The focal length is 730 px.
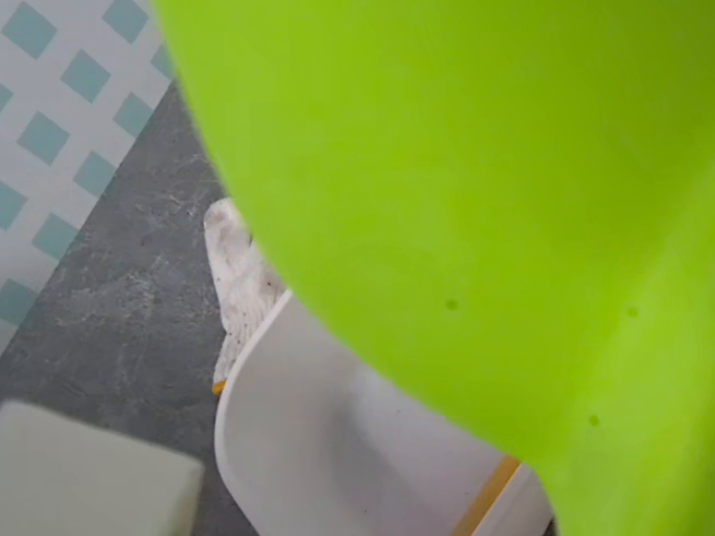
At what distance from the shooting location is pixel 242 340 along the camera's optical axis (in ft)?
1.548

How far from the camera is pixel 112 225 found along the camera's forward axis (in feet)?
2.092

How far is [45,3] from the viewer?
67.5 cm

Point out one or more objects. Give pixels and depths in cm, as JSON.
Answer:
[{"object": "storage box", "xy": [340, 500], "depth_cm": 37.0}]

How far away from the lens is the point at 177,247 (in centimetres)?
57.4

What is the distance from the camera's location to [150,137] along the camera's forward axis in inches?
26.40

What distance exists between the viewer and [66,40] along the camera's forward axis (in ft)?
2.264

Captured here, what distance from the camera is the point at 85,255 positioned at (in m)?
0.638

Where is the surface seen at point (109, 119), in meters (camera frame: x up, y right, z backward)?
(0.118, -0.203, -0.723)

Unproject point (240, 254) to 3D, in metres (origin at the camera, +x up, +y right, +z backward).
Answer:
(0.006, -0.068, -0.508)

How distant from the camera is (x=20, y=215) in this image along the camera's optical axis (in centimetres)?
68.9
